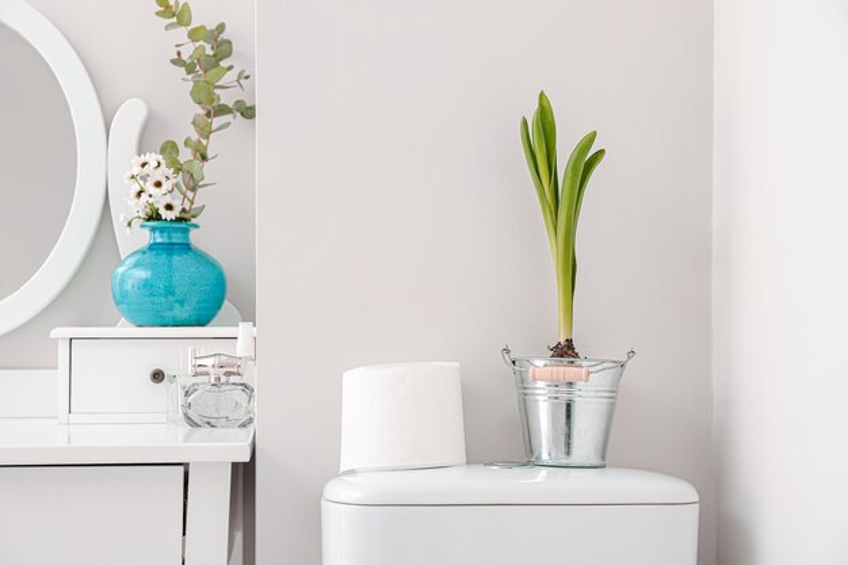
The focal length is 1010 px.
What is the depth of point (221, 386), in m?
1.424
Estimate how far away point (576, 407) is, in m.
1.165
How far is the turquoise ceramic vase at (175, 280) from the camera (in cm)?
168.4
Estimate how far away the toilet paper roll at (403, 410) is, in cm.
117.7
